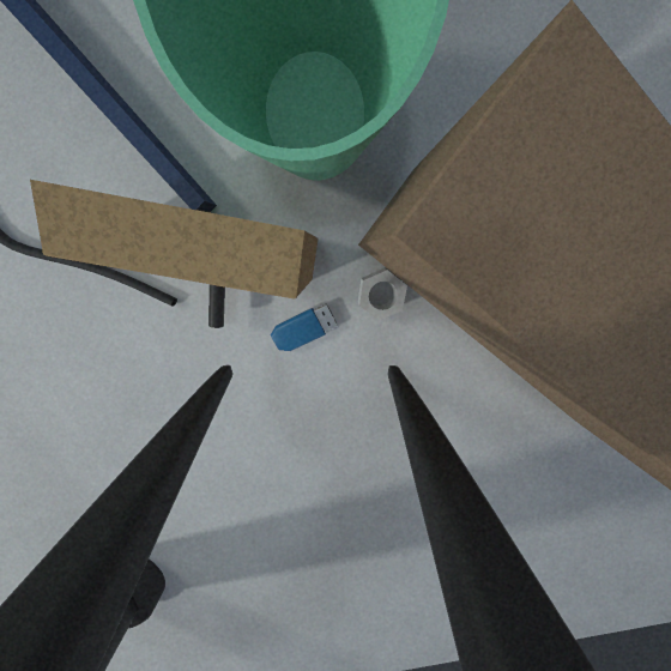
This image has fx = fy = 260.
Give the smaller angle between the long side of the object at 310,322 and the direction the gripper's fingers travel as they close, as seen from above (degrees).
27
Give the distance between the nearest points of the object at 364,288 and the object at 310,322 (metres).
0.018
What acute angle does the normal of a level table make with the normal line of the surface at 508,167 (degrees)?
0
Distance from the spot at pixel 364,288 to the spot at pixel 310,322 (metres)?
0.040
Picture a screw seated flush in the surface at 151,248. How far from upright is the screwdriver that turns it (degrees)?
0
